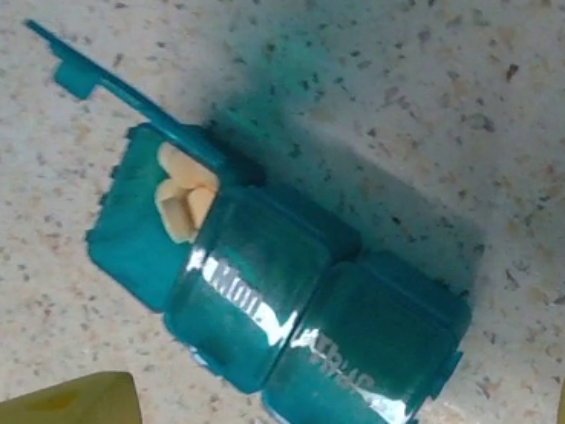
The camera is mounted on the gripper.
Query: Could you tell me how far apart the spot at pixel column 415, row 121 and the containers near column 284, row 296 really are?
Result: It's about 4.7 cm.
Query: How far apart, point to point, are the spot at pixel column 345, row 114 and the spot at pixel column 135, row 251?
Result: approx 5.9 cm
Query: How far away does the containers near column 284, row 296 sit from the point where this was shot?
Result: Estimated at 12.3 cm.
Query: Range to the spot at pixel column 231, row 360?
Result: I'd estimate 13.1 cm.
